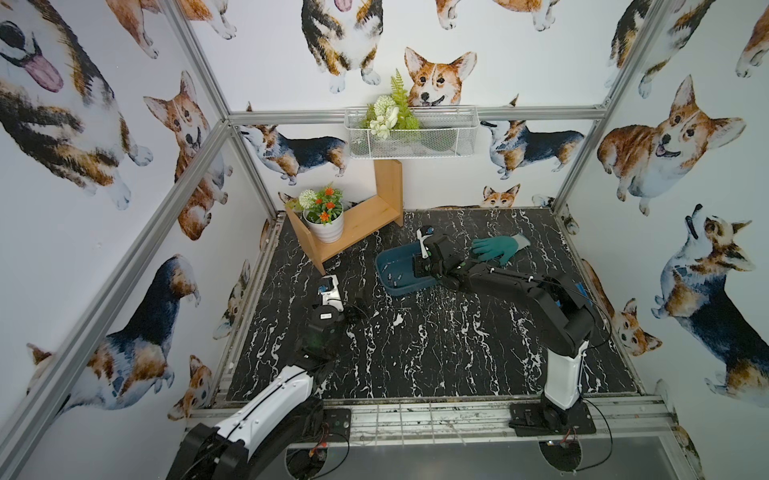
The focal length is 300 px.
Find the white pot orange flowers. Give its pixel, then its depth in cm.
(323, 213), 94.4 cm
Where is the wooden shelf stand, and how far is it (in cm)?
(372, 213), 114.5 cm
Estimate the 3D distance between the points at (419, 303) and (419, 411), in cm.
30.4
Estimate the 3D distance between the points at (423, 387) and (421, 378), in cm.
2.3
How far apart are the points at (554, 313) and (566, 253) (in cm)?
68.5
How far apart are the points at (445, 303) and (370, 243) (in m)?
0.36
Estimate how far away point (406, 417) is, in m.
0.77
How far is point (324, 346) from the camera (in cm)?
63.9
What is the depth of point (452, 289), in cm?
72.0
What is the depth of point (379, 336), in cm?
90.7
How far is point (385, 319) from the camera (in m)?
0.94
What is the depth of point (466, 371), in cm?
84.2
